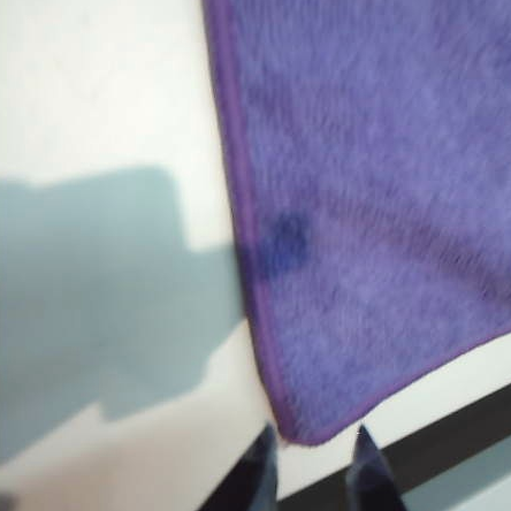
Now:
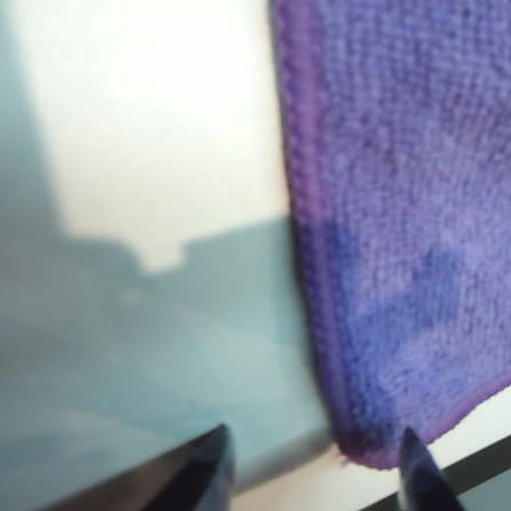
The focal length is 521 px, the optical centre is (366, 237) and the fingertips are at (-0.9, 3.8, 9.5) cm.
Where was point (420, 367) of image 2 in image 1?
[335, 372]
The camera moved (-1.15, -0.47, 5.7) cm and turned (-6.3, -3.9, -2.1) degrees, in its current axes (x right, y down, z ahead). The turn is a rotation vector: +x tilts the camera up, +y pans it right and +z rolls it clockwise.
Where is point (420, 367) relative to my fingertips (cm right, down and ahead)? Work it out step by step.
Match in image 1: (335, 372)
Lens distortion: small
With the camera's turn undone = (335, 372) rotated by (6.3, 3.9, 2.1) degrees = (367, 312)
Parallax in y = 312 - 367 = -55 px
Pixels from centre = 312 - 237 = 75 px
Depth = (focal length · move down - pixels from centre · move ahead) / parallax = (521 · (-0.47) - 75 · 5.7) / (-55) = (-244.87 - 427.5) / (-55) = -672.37 / (-55) = 12.2 cm
Right of the camera = (x - centre x) · depth / focal length = (420 - 366) · 12.2 / 521 = 1.3 cm
Down from the camera = (y - centre y) · depth / focal length = (367 - 237) · 12.2 / 521 = 3.0 cm
Offset = (right, down, depth) - fingertips = (1.3, 3.0, 12.2) - (-0.9, 3.8, 9.5) = (2.2, -0.8, 2.7) cm
Between the fingers? no
